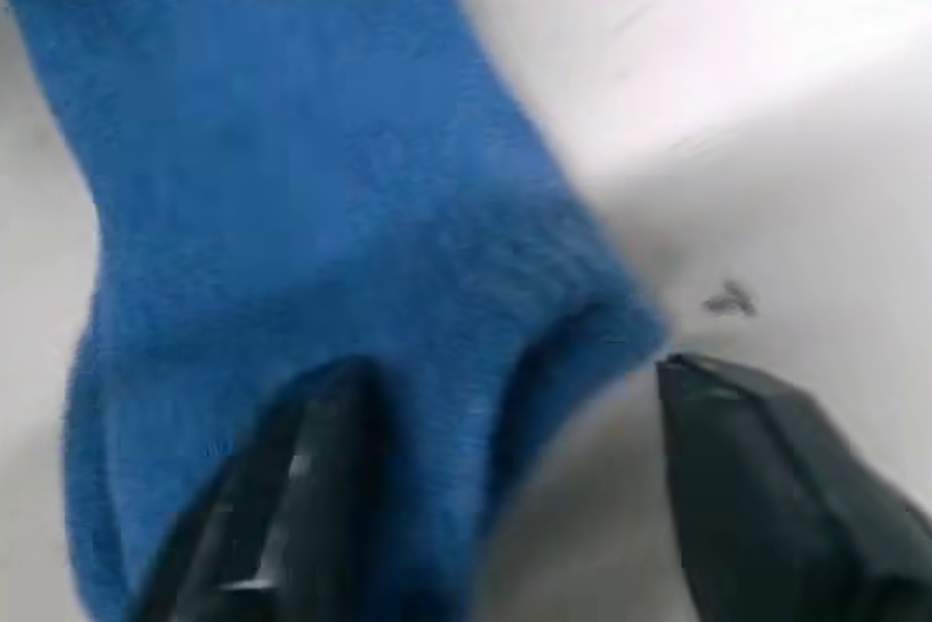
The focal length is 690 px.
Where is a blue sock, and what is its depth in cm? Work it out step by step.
Position in the image: (323, 184)
Opposite edges: (90, 325), (621, 267)
Size in pixels = √((621 - 90)² + (325 - 267)²) = 534 px
True size ≈ 8.4 cm
Depth = focal length × true size / size in pixels = 690 × 8.4 / 534 = 10.9 cm
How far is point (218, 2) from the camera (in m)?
0.123
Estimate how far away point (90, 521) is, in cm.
10.1
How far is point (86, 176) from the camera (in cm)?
11.8
